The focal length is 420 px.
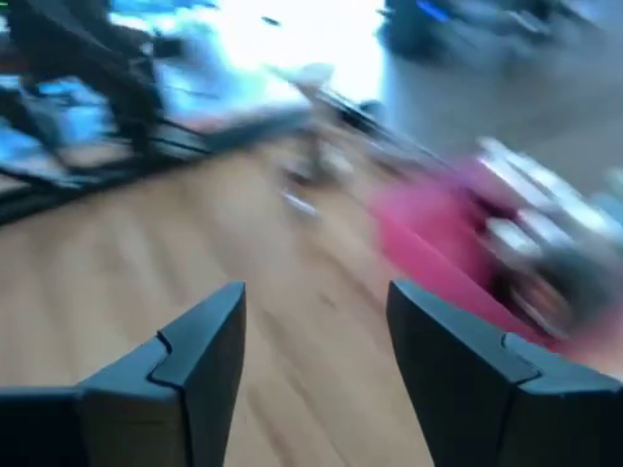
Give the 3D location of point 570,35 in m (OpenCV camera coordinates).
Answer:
(2.240, -1.717, 3.747)

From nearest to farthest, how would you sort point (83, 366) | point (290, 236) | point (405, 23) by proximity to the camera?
point (83, 366) < point (290, 236) < point (405, 23)

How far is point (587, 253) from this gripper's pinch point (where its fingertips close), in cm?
28.7

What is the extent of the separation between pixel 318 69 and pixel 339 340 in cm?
34.7

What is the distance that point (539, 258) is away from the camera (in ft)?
1.15

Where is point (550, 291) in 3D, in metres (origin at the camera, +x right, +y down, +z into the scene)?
(0.187, 0.045, 0.340)

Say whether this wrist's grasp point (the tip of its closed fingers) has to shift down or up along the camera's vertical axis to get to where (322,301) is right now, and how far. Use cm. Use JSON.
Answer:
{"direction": "down", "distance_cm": 5.7}

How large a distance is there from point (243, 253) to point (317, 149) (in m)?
0.21

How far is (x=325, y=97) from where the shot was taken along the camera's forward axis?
1.907 ft

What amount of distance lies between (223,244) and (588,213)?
15.20 inches

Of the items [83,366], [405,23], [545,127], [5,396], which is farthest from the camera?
[405,23]

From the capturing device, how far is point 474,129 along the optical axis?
2.57 metres

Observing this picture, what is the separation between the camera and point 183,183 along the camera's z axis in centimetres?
64.8

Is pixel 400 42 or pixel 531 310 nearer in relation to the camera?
pixel 531 310

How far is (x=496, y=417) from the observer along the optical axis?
2.65 inches

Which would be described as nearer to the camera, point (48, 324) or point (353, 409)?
point (353, 409)

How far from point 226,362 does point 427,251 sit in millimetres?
387

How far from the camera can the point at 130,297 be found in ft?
1.55

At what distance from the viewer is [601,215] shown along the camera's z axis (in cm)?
31.6

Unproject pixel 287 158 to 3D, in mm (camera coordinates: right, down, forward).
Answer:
(-41, -124, 696)

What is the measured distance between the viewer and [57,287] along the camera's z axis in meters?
0.48

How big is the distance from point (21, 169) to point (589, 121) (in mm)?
2953

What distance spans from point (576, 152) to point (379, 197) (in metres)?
2.31

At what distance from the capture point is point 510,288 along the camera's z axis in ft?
1.34

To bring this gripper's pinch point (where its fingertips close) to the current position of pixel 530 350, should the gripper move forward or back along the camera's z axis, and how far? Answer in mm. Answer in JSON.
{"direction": "back", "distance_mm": 38}

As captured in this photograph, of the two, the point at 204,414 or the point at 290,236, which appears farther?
the point at 290,236

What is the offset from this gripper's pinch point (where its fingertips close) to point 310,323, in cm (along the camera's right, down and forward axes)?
(-0.5, 7.7, 33.7)
